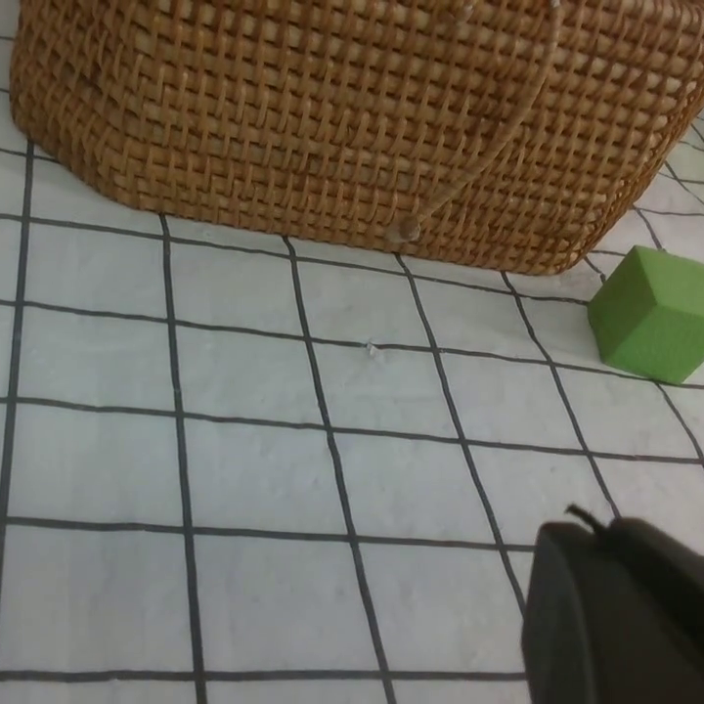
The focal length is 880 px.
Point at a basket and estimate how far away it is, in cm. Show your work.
Location: (352, 116)
Edge pixels: (27, 137), (680, 137)
Apparent span = 680 - 27 = 653 px
Physical span ≈ 23.9 cm
Distance = focal length · physical span / apparent span = 880 · 23.9 / 653 = 32.2 cm
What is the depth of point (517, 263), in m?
0.358
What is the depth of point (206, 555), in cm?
22.7
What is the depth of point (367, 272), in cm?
33.2
